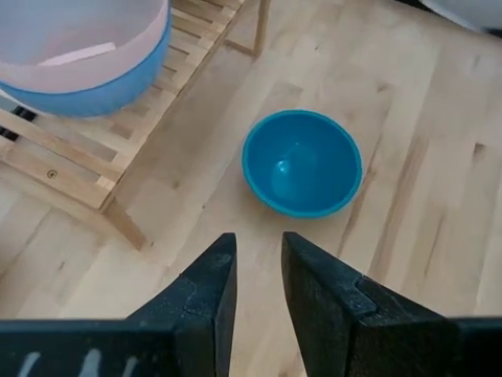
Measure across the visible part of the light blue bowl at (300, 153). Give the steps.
Actual span ~ 15.2 cm
Opposite edges: (243, 163), (361, 163)
Span in pixels = 361 - 243 = 118 px
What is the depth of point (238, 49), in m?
0.583
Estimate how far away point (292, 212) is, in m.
0.407
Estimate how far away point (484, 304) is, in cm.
43.6
